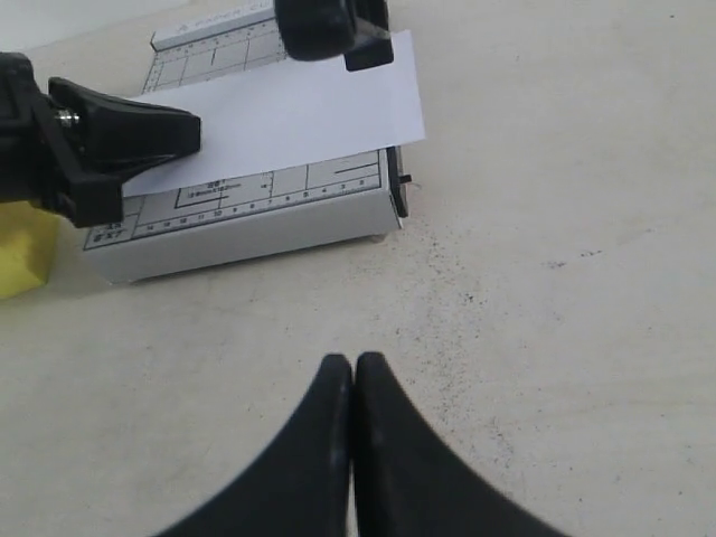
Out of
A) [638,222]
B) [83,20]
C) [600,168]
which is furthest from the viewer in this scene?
[83,20]

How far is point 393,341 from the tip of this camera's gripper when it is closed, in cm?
14.1

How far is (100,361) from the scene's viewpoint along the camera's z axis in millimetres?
304

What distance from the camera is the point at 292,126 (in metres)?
0.326

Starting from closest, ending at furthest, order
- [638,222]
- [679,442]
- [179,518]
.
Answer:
[679,442]
[179,518]
[638,222]

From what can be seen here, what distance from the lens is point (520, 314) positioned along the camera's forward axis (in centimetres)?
25.0

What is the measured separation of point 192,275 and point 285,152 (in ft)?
0.298

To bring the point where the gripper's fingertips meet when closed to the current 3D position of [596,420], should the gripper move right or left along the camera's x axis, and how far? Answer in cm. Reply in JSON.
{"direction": "right", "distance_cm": 9.3}

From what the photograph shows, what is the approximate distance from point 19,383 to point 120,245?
0.098 meters

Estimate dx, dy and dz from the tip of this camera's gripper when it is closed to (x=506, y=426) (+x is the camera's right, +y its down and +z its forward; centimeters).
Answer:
(6.0, 4.1, 10.1)

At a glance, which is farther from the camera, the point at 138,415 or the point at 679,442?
the point at 138,415

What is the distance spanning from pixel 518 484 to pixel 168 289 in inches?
8.50

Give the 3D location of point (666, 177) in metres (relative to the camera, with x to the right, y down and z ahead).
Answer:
(0.153, -0.033, 0.274)

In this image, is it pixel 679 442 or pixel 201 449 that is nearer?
pixel 679 442

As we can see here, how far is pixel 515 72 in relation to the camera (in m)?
0.357

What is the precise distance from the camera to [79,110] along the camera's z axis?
28.4cm

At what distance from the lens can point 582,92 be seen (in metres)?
0.328

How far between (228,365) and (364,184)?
0.114 metres

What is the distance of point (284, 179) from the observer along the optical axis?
0.973 feet

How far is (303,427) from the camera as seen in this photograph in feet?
0.279

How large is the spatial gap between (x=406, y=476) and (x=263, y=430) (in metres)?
0.192

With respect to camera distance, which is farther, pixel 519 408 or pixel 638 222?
pixel 638 222

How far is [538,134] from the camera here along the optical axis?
1.037ft

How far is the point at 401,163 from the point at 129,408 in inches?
7.51

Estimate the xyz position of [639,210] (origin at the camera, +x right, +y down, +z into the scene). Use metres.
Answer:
(0.136, -0.016, 0.266)

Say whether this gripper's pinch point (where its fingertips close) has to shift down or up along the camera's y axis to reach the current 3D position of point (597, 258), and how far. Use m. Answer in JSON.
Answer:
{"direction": "up", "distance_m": 0.026}

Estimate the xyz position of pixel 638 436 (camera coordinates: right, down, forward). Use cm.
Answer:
(10.4, 7.1, 20.6)
